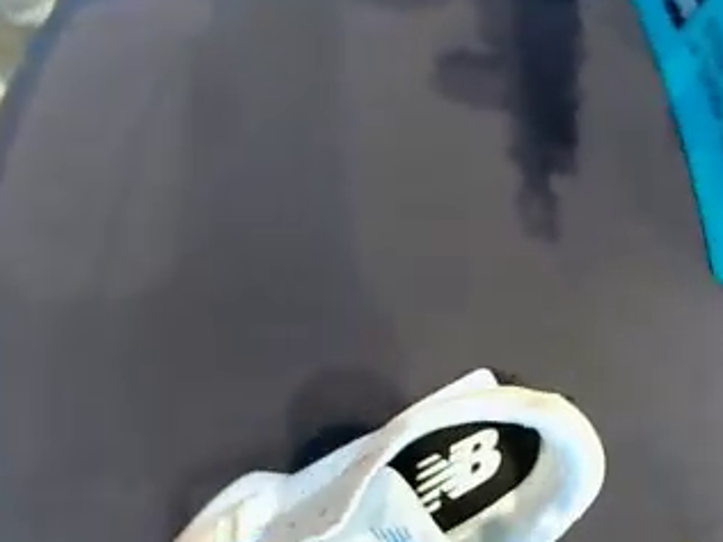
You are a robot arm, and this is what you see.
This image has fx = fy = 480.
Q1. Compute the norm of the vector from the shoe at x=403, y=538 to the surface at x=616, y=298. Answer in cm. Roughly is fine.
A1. about 22 centimeters

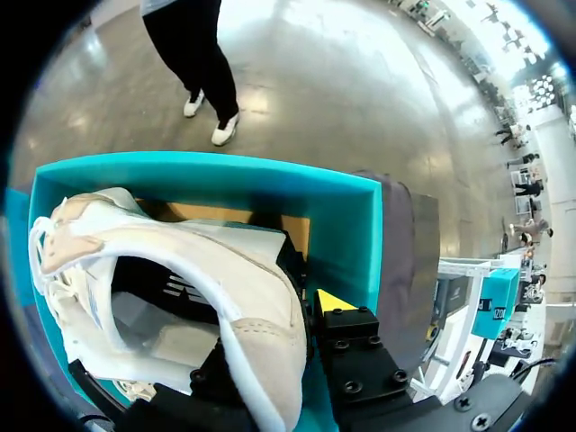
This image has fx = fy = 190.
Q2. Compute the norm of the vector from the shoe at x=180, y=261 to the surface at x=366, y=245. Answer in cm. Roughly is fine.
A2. about 11 centimeters

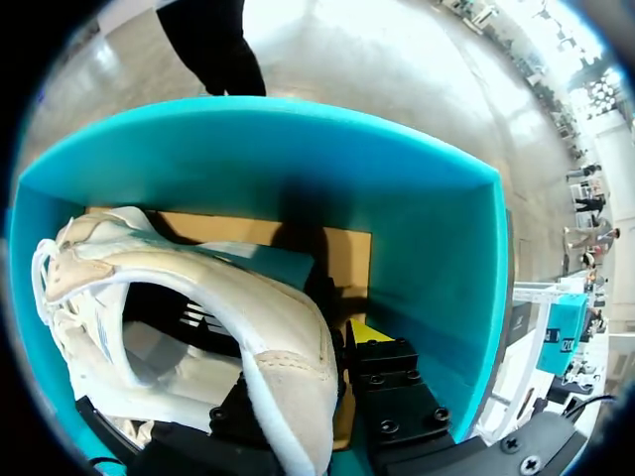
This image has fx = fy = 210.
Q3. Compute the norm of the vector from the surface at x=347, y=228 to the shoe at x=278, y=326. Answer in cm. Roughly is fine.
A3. about 13 centimeters

